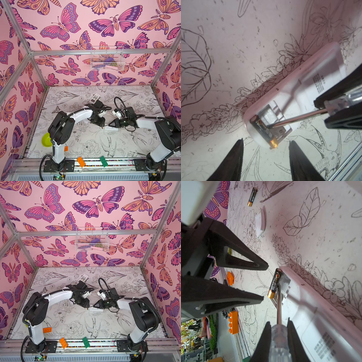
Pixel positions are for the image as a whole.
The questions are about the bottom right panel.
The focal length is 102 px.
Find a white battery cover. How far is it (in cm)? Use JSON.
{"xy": [260, 221], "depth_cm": 21.3}
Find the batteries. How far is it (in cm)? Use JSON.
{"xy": [275, 283], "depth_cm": 14.3}
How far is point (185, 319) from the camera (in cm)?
19.7
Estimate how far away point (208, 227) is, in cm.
11.2
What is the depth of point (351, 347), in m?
0.075
